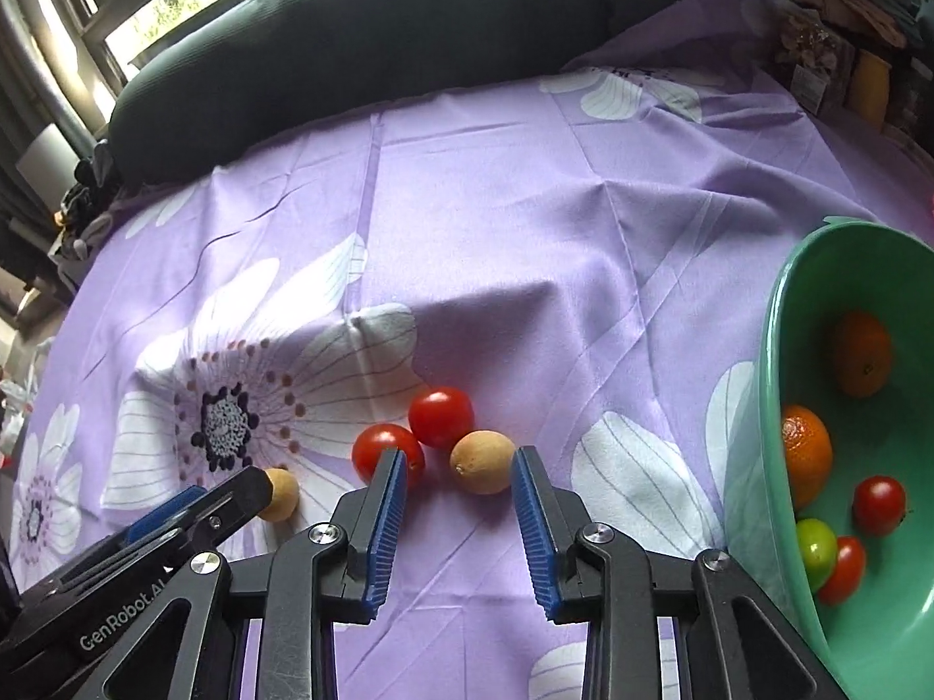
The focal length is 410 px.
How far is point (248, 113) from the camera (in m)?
0.406
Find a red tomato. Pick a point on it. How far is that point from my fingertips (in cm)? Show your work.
Where the fingertips would meet: at (462, 466), depth: about 12.9 cm
Red tomato: at (440, 414), depth: about 16.6 cm
Forward = object depth - fingertip depth = 16.6 - 12.9 = 3.7 cm
Right of the fingertips: about -0.9 cm
Down from the fingertips: about -1.2 cm
Straight-line distance = sqrt(forward^2 + right^2 + down^2) = sqrt(3.7^2 + (-0.9)^2 + (-1.2)^2) = 4.0 cm
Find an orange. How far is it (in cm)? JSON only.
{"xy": [798, 426], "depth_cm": 10.6}
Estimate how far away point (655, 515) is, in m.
0.120
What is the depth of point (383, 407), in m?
0.191
